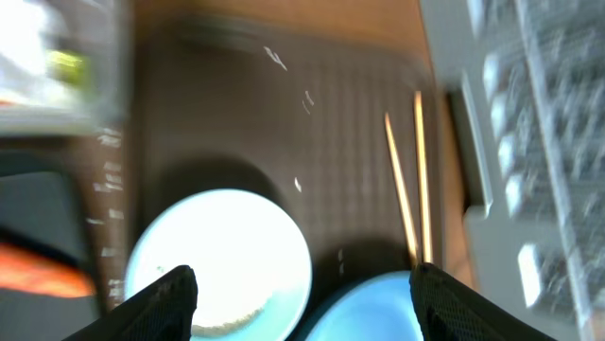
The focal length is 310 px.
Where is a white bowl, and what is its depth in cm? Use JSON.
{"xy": [223, 232], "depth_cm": 23.9}
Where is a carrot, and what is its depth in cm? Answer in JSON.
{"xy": [34, 275], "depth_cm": 19.1}
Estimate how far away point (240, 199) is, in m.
0.22
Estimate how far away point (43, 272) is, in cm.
19.4
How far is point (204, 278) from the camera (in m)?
0.23
